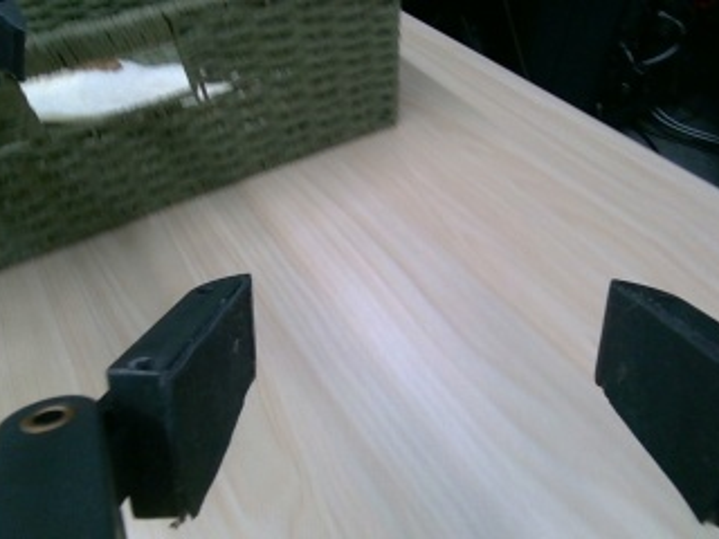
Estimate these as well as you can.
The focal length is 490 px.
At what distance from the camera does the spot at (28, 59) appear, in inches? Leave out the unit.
9.6

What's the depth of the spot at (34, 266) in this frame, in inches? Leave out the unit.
12.2

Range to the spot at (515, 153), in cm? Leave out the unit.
37.0

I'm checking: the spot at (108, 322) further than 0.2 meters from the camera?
yes

